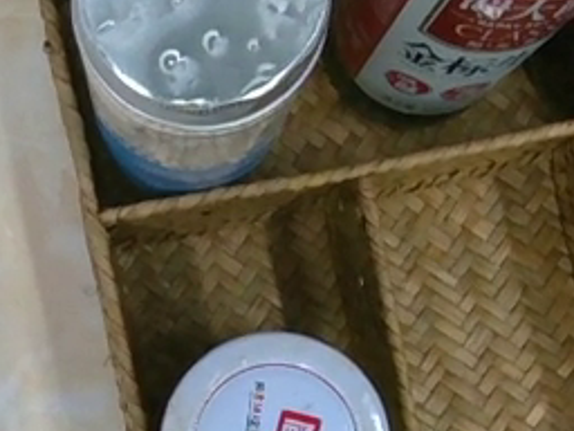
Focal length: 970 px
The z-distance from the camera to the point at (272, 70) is 0.217m.
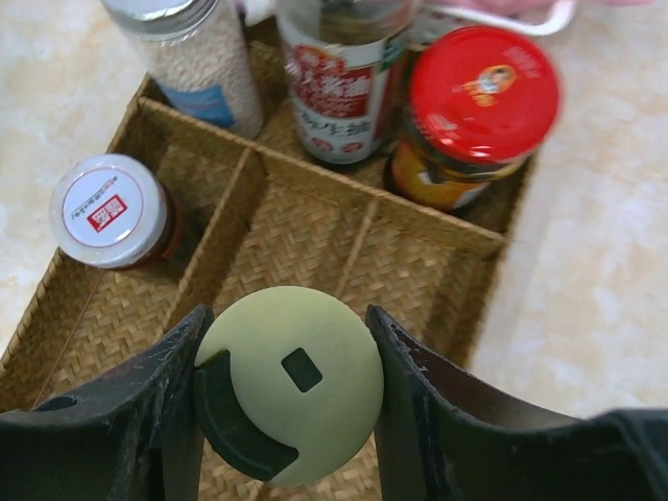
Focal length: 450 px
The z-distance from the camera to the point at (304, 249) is 0.327m.
